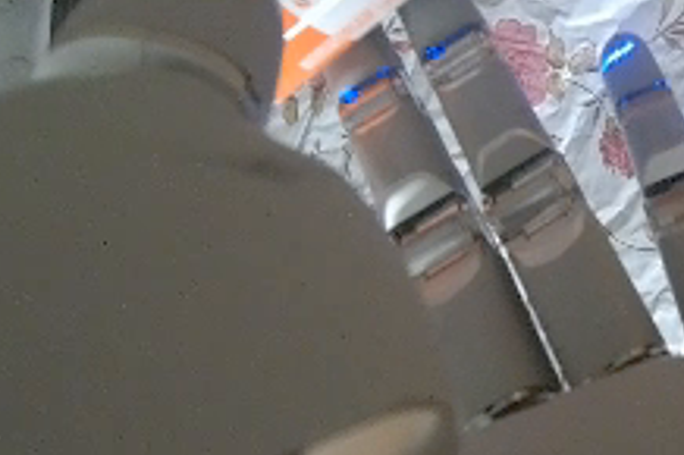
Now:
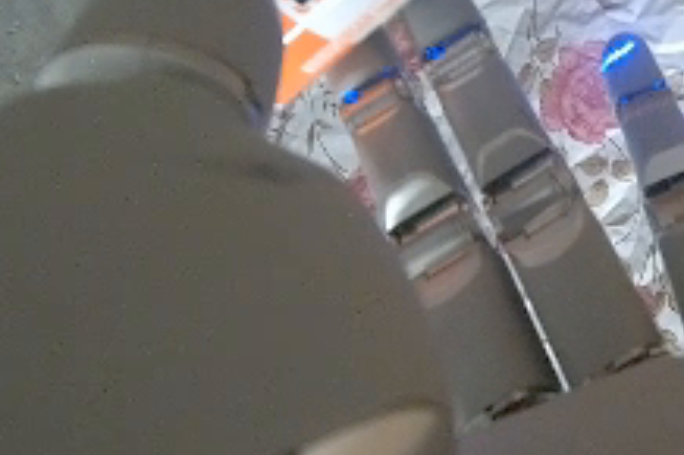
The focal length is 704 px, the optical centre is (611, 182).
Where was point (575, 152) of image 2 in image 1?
hidden
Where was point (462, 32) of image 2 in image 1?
on the gripper
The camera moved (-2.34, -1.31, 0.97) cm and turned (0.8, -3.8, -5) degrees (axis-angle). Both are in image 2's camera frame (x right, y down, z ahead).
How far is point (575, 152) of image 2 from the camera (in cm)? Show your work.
In image 1: hidden, so can't triangulate
Depth ≈ 58.1 cm
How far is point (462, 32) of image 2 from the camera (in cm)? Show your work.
In image 1: it moves with the camera, so can't triangulate
Depth ≈ 13.9 cm
